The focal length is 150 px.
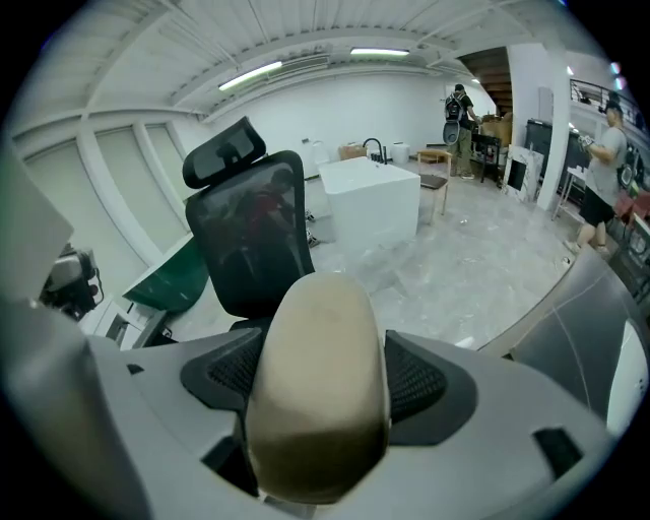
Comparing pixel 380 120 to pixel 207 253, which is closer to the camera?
pixel 207 253

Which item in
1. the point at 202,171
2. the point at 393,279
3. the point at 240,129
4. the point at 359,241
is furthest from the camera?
the point at 359,241

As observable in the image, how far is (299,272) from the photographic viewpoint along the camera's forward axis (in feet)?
1.706

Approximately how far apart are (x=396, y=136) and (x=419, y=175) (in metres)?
3.382

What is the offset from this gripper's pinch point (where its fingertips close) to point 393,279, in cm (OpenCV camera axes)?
(52.0, 12.3, 98.1)

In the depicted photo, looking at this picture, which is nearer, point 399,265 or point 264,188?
point 264,188

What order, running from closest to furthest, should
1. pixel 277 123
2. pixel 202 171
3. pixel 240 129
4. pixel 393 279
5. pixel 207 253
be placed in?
pixel 240 129
pixel 202 171
pixel 207 253
pixel 393 279
pixel 277 123

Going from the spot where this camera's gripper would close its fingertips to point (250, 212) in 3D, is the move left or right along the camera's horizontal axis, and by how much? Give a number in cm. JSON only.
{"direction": "left", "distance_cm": 24.7}

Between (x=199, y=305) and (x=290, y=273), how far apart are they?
5.269 ft

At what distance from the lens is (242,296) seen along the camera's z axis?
22.10 inches

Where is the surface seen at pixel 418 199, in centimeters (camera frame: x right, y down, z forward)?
(78.3, -47.4, 112.2)

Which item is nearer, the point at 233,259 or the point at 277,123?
the point at 233,259

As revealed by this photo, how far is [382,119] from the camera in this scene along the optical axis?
3.122m

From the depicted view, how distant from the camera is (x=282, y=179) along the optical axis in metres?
0.451

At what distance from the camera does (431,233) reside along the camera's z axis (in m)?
1.344

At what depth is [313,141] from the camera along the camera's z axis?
3438mm

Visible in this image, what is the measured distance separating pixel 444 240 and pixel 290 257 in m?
1.448

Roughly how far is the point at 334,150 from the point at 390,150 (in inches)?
62.51

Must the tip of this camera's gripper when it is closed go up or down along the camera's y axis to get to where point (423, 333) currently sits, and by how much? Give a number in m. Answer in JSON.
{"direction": "down", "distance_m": 0.399}

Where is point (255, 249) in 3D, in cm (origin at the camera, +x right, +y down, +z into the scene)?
(-24.4, -2.4, 51.0)

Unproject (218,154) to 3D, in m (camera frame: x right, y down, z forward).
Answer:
(-0.377, -0.360, 0.421)

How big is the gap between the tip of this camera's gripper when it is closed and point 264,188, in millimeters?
488

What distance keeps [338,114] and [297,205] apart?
427.9cm

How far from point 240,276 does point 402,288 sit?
1005mm

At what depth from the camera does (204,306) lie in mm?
1354

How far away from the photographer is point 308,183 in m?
3.763

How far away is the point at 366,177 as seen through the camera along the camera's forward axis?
4.019 feet
